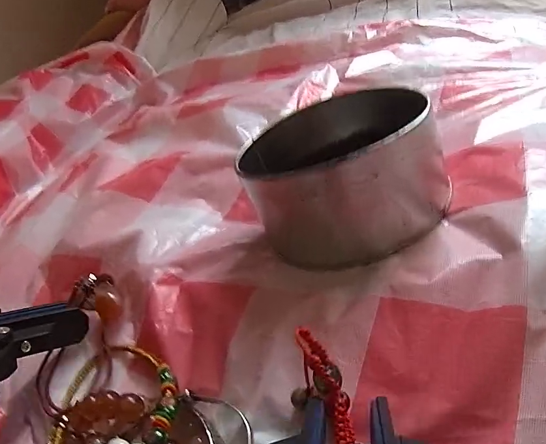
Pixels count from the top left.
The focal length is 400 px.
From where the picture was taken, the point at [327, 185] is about 15 cm away.
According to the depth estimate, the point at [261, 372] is 14 cm from the camera.
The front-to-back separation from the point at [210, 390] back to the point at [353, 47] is 27 cm.
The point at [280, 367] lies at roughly 14 cm from the camera.
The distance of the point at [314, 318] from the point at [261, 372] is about 3 cm.
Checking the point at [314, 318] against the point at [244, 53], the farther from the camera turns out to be the point at [244, 53].
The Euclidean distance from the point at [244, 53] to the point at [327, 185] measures 40 cm.
